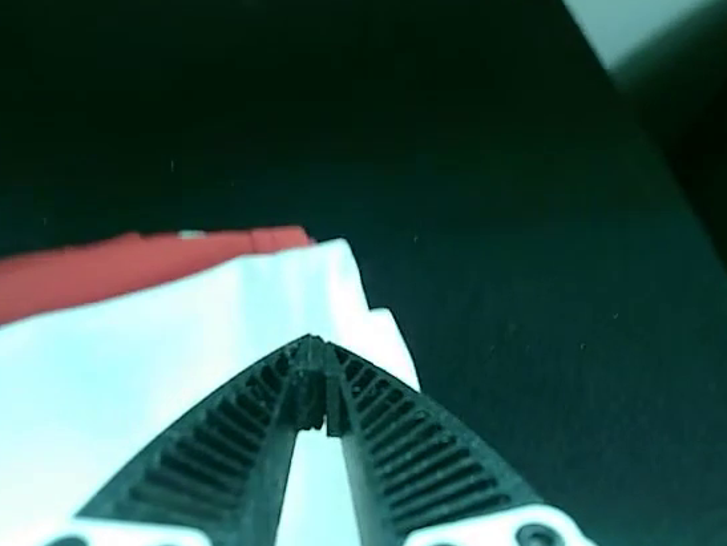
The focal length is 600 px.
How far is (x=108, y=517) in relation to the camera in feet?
0.265

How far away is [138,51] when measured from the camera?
24.6 centimetres

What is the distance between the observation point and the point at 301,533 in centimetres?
19.0

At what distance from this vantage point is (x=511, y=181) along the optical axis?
28.3 centimetres

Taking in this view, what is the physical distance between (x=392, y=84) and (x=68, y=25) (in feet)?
0.466

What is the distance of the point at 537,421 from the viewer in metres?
0.234

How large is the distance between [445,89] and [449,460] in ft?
0.769

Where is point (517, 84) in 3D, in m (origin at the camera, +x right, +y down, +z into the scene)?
(0.080, -0.098, 0.314)

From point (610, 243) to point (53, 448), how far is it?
241 mm

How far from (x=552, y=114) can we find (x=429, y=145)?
3.06 inches

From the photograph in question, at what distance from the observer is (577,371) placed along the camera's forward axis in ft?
0.816

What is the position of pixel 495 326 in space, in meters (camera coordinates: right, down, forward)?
(0.053, 0.021, 0.244)

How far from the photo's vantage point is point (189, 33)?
258 mm

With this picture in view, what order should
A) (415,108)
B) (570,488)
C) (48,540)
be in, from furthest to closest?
(415,108)
(570,488)
(48,540)

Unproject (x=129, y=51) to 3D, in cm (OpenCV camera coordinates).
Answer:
(-9.7, -9.2, 24.5)

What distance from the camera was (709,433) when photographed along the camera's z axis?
25.9 centimetres

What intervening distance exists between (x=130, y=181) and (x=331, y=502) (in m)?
0.135

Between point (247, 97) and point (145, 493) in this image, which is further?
point (247, 97)

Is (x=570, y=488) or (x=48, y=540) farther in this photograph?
(x=570, y=488)

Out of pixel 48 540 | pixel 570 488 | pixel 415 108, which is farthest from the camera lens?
pixel 415 108

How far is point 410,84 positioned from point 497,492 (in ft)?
0.772

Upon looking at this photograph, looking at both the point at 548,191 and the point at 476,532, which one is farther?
the point at 548,191

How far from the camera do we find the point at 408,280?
0.241 meters
